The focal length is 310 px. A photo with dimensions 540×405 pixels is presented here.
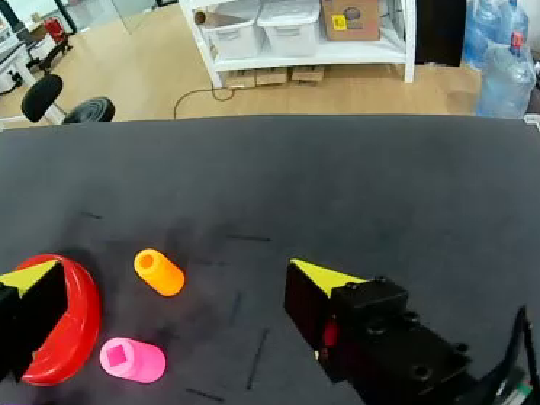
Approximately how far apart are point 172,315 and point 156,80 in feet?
6.70

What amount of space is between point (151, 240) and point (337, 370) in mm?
298

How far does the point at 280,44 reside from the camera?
1.36 metres

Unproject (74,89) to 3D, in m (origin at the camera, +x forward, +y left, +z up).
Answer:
(2.198, 1.712, 1.002)

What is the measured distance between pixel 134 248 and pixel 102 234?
5.8 cm

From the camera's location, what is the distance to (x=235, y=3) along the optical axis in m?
1.41

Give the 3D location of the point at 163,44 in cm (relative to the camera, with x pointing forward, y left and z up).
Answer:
(227.6, 87.1, 136.7)

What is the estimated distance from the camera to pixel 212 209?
0.34 meters

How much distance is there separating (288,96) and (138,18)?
268.4 centimetres

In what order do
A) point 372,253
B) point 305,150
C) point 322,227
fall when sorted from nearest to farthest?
point 372,253 → point 322,227 → point 305,150

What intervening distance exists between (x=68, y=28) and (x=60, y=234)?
4604 mm

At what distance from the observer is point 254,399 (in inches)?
8.86

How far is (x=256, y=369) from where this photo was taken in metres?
0.24

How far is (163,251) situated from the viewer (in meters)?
0.32

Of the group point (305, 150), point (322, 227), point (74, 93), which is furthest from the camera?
point (74, 93)

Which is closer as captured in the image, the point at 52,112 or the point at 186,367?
the point at 186,367

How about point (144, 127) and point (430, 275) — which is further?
point (144, 127)

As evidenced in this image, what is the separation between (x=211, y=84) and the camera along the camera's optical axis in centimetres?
174.3

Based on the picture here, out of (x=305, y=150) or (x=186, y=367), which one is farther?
(x=305, y=150)

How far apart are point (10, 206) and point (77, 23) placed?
443.7 cm

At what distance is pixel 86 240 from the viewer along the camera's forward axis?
344mm

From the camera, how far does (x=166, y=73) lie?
196.0 cm

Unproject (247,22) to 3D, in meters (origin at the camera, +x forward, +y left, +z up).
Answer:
(1.319, 0.069, 0.871)
